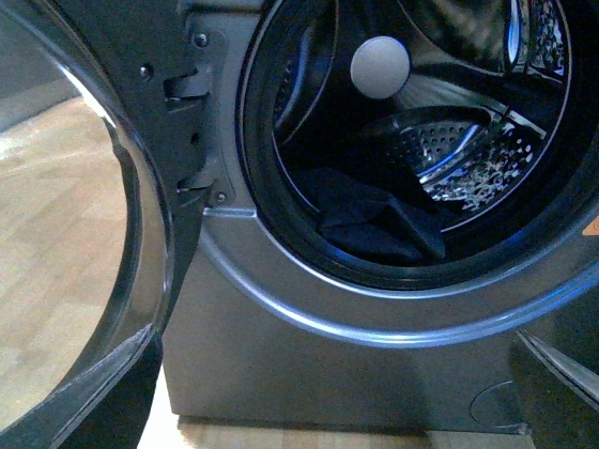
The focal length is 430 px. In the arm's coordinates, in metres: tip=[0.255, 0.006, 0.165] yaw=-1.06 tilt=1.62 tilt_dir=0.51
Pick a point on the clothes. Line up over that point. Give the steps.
Clothes: at (377, 219)
Spot straight below the gripper: below the picture
Error right in the picture: about 0.096 m
Error up in the picture: about 0.383 m
Picture right, in the arm's axes = (cos(yaw), sin(yaw)) = (cos(-1.06), sin(-1.06)) = (0.489, -0.872)
Picture up, in the arm's axes = (-sin(yaw), cos(yaw)) = (0.872, 0.489)
Move = error right * picture right + error up * picture up = 0.096 * (0.489, -0.872) + 0.383 * (0.872, 0.489) = (0.381, 0.104) m
Target = tip + move = (0.255, 0.006) + (0.381, 0.104) = (0.636, 0.110) m
Distance to move = sqrt(0.381^2 + 0.104^2) = 0.395 m
Lined up before moving (within 0.02 m)? 0.395 >= 0.02, so no
